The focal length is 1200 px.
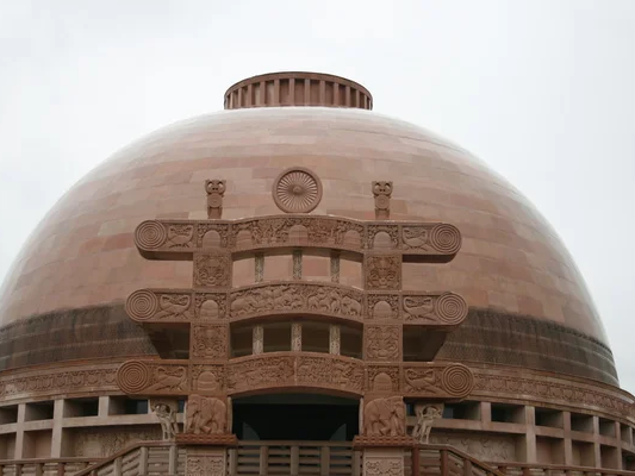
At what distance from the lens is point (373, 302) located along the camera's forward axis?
23422mm

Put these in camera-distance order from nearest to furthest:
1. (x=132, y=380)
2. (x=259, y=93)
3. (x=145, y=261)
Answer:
(x=132, y=380) → (x=145, y=261) → (x=259, y=93)

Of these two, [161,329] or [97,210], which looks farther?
[97,210]

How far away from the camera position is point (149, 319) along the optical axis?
23164 millimetres

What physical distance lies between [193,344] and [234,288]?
1427mm

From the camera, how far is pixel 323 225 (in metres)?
24.1

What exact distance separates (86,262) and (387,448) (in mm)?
15030

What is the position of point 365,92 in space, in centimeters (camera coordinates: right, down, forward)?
(179, -547, 4490)

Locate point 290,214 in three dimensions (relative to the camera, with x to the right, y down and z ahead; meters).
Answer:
(-0.55, -0.47, 24.14)

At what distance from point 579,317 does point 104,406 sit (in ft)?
47.5

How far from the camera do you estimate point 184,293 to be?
2341cm

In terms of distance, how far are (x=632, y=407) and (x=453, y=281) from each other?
8.10 meters

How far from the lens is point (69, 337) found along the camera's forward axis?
3348 centimetres

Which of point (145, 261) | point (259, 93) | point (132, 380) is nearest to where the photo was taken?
point (132, 380)

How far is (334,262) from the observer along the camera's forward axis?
24.3m

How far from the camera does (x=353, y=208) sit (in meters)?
33.5

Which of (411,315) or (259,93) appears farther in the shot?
(259,93)

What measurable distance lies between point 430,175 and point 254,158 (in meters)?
5.35

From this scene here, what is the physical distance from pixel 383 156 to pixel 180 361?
14745 millimetres

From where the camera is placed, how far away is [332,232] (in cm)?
2404

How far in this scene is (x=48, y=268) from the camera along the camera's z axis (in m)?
35.7

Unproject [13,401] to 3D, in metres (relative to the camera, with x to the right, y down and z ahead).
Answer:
(-8.57, 4.62, 33.65)

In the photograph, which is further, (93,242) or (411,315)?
(93,242)
